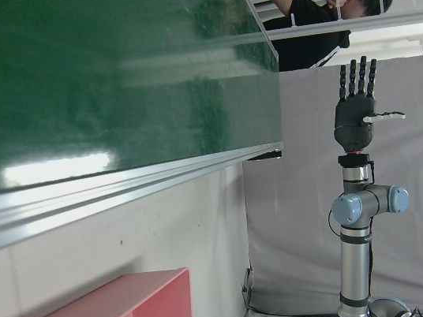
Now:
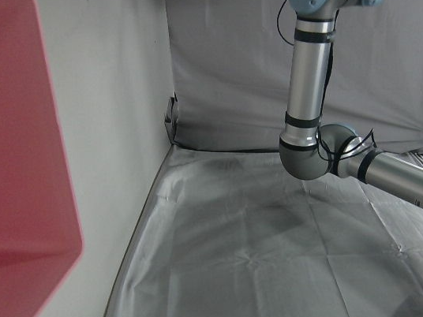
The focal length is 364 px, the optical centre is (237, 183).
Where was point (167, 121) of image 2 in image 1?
[244, 290]
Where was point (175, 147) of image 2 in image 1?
[250, 311]
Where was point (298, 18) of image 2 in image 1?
[341, 226]
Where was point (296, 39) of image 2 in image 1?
[342, 239]
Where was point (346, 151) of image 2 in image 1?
out of view
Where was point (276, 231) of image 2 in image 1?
out of view
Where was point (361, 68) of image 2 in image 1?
[409, 243]
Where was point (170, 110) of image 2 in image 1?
[247, 279]
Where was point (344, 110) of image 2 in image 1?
[400, 279]
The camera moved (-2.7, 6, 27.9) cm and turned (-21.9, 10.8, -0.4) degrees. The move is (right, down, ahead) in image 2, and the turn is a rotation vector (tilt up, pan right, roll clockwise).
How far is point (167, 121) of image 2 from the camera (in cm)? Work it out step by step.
Same point in image 1: (244, 290)
Lens distortion: small
Corrected for the turn = (244, 290) rotated by (21.9, -10.8, 0.4) degrees = (175, 148)
Shift in y = 148 - 121 = 27 px
Pixels from centre = 148 - 183 = -35 px
Depth = (focal length · move down - pixels from centre · move ahead) / shift = (364 · 6 - (-35) · 27.9) / 27 = (2184 - (-976.5)) / 27 = 3160.5 / 27 = 117.1 cm
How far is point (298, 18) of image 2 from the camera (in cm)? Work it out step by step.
Same point in image 1: (341, 226)
Lens distortion: small
Corrected for the turn = (341, 226) rotated by (21.9, -10.8, 0.4) degrees = (271, 85)
Shift in y = 85 - 18 = 67 px
Pixels from centre = 85 - 183 = -98 px
Depth = (focal length · move down - pixels from centre · move ahead) / shift = (364 · 6 - (-98) · 27.9) / 67 = (2184 - (-2734.2)) / 67 = 4918.2 / 67 = 73.4 cm
